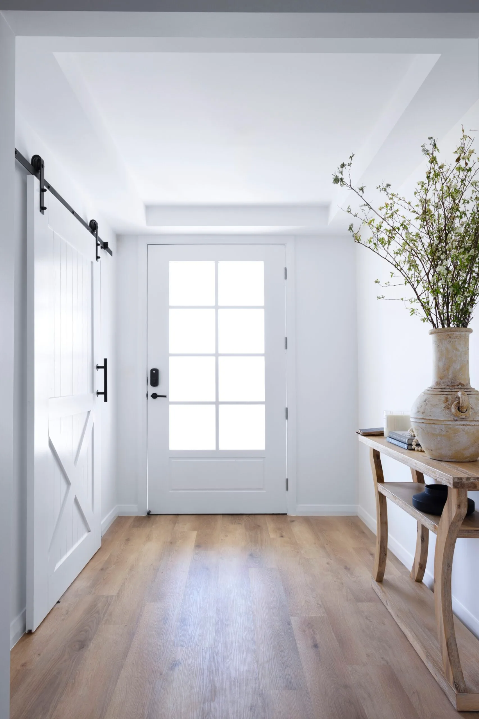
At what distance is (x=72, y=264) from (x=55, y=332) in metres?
0.49

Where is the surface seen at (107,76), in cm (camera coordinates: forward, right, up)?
(216, -57, 123)

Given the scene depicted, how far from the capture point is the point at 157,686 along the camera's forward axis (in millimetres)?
1810

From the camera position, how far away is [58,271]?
261 cm

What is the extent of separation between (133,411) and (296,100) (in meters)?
2.64

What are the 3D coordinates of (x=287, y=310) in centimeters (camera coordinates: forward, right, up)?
(412, 40, 41)

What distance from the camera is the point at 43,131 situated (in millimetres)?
2404

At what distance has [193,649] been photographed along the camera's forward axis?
2057 mm

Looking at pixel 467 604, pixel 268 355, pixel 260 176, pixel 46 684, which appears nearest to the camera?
pixel 46 684

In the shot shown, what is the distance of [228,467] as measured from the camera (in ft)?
13.3

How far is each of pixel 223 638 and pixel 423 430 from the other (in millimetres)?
1235

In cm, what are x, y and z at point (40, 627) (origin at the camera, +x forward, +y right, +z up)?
(225, -90, -122)

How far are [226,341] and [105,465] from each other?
4.43 feet

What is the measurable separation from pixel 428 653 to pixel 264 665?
634 mm

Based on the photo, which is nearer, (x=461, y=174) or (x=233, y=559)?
(x=461, y=174)

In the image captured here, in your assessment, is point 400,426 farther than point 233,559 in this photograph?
No

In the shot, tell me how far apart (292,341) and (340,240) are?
37.0 inches

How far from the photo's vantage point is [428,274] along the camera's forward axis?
6.66 ft

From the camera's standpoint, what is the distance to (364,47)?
171 centimetres

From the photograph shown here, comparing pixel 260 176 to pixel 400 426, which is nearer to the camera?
pixel 400 426

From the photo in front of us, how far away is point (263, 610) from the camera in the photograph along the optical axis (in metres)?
2.40

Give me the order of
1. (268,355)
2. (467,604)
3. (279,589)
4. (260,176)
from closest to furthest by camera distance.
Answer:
1. (467,604)
2. (279,589)
3. (260,176)
4. (268,355)

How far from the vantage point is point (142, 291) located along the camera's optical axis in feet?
13.5
